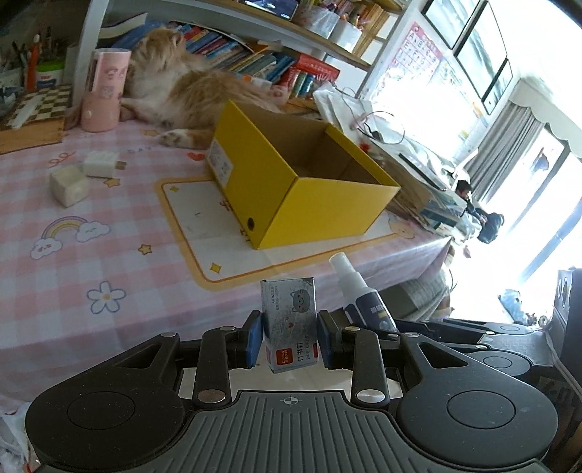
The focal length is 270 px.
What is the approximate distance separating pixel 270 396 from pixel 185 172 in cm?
41.6

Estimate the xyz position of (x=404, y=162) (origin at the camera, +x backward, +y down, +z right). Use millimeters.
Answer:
(-685, -246, 310)

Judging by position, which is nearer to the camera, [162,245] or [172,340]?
[172,340]

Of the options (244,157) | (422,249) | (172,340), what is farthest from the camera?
(422,249)

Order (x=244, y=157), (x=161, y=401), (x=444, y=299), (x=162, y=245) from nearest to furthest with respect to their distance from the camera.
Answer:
1. (x=161, y=401)
2. (x=162, y=245)
3. (x=244, y=157)
4. (x=444, y=299)

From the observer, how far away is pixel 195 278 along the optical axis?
0.275 meters

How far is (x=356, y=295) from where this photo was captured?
8.41 inches

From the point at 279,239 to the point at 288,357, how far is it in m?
0.226

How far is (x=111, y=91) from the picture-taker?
0.349 m

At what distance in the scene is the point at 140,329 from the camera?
21.6 cm

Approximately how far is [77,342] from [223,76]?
0.593 metres

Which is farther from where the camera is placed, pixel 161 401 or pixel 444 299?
pixel 444 299

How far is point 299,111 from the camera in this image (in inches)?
31.21

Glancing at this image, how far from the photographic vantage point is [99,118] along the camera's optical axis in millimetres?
368

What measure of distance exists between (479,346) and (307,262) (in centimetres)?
25.5

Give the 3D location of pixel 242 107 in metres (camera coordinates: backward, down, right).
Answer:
(-0.389, -0.229, -0.080)

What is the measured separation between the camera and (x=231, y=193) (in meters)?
0.378

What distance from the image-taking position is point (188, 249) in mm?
298

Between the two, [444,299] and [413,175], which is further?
[444,299]

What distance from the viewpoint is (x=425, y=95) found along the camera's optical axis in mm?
1545

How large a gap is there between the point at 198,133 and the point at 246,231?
0.835 feet

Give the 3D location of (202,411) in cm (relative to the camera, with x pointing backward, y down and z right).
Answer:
(-5.3, 3.8, -2.1)

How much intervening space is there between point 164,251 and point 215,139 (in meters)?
0.220
